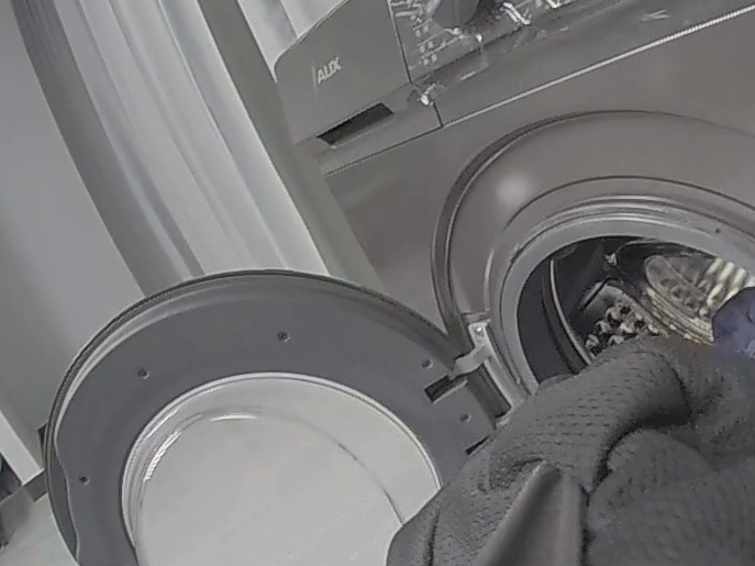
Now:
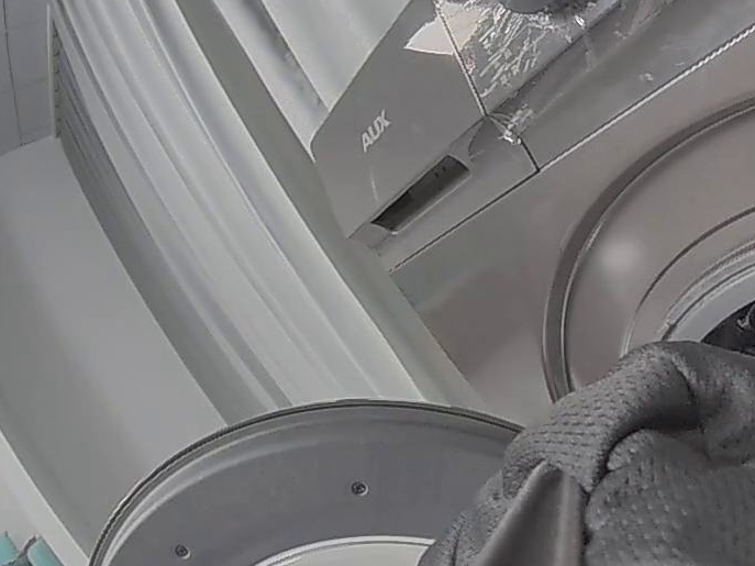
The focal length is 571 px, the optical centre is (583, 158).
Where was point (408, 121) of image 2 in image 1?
[355, 70]
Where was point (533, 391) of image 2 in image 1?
[422, 282]
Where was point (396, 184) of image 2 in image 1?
[340, 113]
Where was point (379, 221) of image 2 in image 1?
[323, 137]
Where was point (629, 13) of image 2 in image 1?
[511, 41]
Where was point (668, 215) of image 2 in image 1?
[526, 173]
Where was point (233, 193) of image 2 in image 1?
[181, 71]
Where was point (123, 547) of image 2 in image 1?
[92, 371]
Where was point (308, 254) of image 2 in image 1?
[245, 139]
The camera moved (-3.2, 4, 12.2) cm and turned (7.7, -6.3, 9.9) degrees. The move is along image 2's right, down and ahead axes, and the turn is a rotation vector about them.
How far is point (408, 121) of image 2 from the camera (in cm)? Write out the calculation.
In image 1: (355, 70)
Lens distortion: too large to triangulate
Estimated depth ≈ 33.6 cm
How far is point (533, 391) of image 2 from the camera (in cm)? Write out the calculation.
In image 1: (422, 282)
Lens distortion: too large to triangulate
Estimated depth ≈ 39.7 cm
